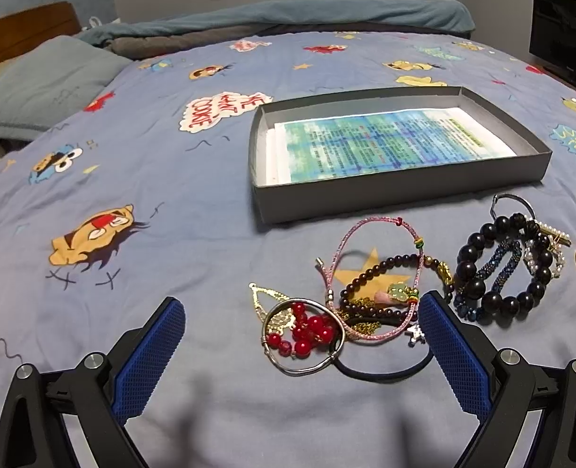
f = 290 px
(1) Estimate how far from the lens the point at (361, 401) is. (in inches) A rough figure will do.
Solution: 5
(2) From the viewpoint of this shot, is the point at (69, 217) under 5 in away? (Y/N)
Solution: N
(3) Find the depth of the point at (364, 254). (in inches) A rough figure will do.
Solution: 8
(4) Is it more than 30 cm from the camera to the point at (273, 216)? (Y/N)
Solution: N
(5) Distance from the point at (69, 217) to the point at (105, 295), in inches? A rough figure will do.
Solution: 6
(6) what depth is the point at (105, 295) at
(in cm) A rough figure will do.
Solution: 19
